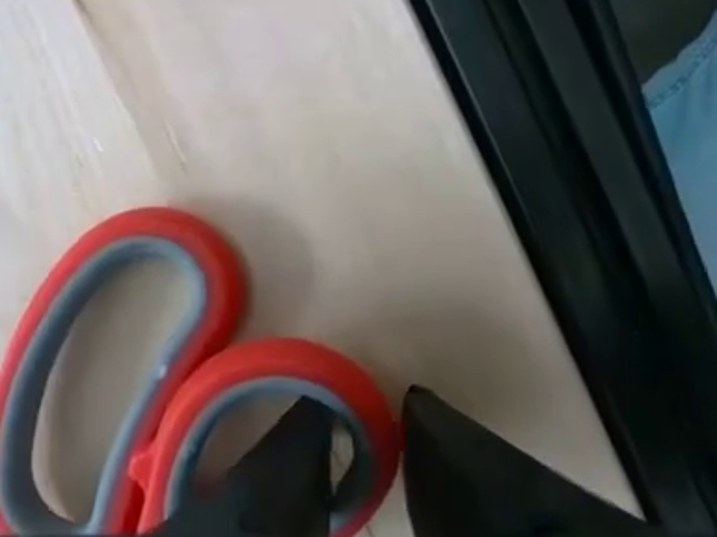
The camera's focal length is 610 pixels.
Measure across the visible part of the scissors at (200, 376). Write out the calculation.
True size ≈ 6.4 cm
Opposite edges: (3, 367), (375, 384)
Size in the image = √((375 − 3)² + (384 − 367)²) = 372 px
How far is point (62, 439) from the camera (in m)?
0.112
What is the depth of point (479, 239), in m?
0.099
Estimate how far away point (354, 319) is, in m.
0.104
